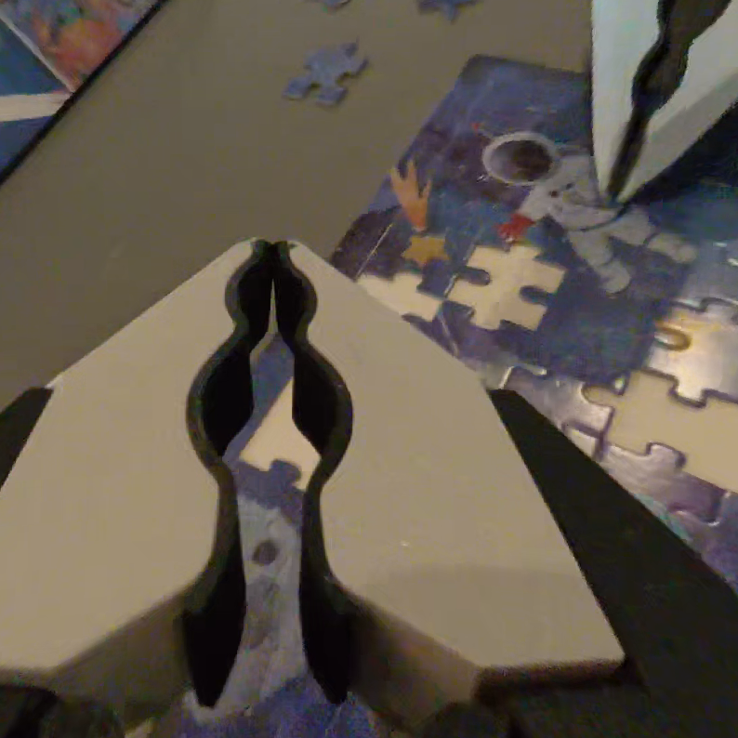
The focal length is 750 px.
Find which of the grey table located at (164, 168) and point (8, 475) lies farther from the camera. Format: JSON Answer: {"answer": "grey table located at (164, 168)"}
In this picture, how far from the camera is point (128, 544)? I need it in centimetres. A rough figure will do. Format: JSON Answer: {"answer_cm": 7}
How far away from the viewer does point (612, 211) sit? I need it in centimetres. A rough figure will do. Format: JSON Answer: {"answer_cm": 27}
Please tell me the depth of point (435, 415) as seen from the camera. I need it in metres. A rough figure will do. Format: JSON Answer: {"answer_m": 0.09}
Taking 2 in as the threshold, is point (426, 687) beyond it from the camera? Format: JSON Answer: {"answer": true}
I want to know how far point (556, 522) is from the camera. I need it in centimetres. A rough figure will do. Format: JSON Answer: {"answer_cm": 8}
